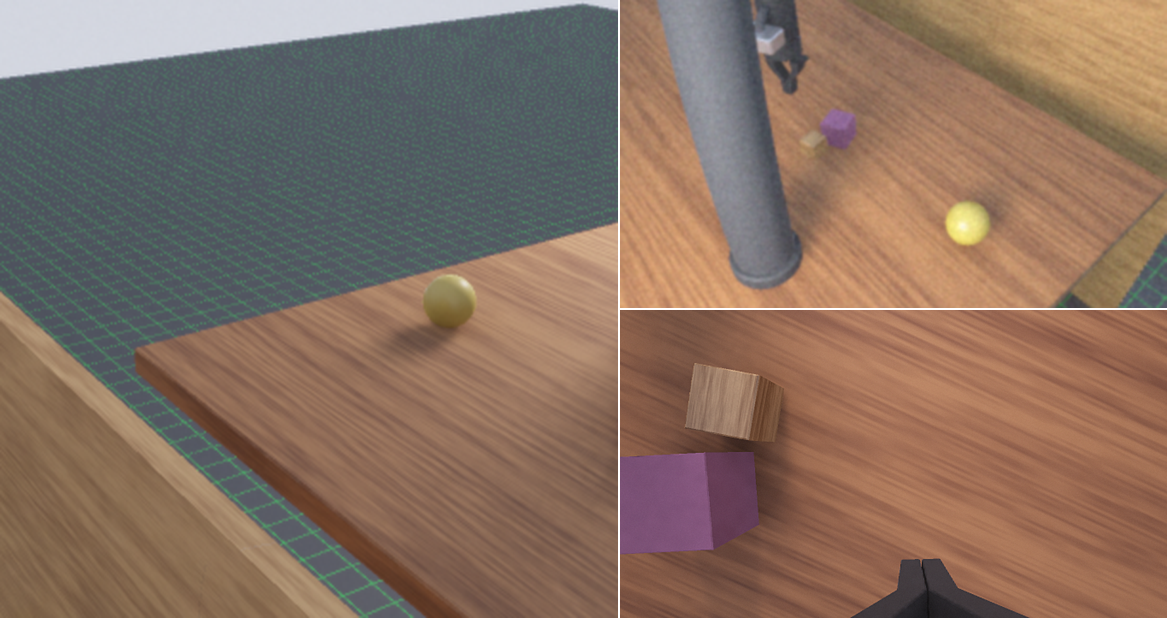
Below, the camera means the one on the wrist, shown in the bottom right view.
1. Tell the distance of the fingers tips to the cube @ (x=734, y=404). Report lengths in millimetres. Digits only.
115
